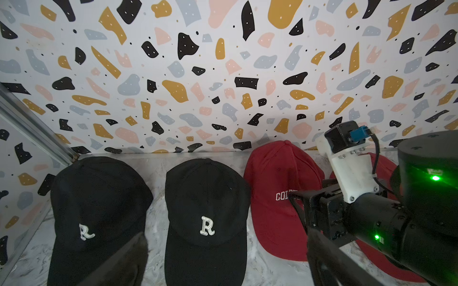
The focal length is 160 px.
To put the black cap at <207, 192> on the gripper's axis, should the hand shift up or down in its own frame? down
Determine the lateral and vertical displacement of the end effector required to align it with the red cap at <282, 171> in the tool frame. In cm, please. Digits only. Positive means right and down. (12.1, 10.7)
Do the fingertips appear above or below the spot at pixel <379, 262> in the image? above
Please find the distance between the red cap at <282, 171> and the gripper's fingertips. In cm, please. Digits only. 27.5
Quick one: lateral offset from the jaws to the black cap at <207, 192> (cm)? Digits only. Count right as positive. -3.5
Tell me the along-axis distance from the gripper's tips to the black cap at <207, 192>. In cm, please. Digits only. 17.1
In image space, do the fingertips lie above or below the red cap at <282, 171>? below
